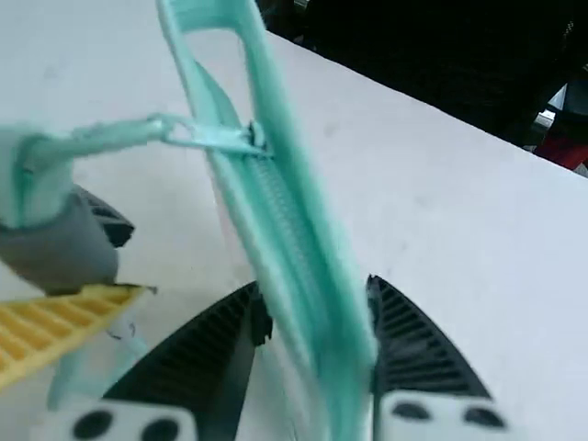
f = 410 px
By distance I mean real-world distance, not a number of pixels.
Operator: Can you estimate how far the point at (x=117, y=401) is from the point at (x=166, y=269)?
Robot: 22.5 centimeters
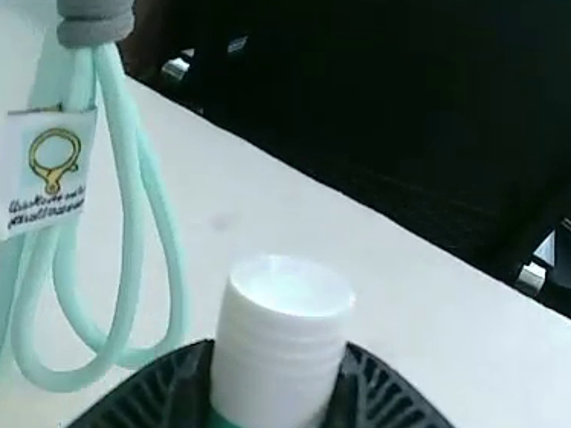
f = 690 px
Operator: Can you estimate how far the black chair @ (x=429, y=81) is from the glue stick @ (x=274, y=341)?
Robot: 54.0 centimeters
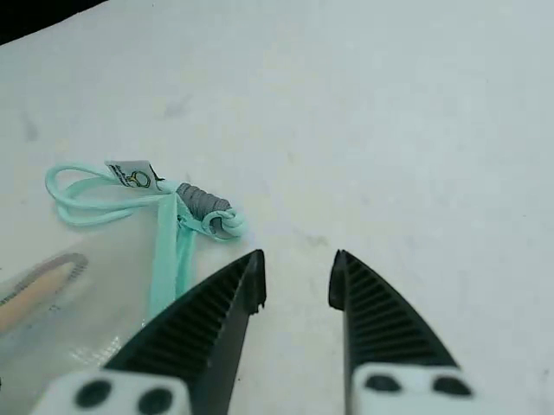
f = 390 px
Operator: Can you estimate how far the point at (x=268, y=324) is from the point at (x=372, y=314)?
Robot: 12.1 centimeters
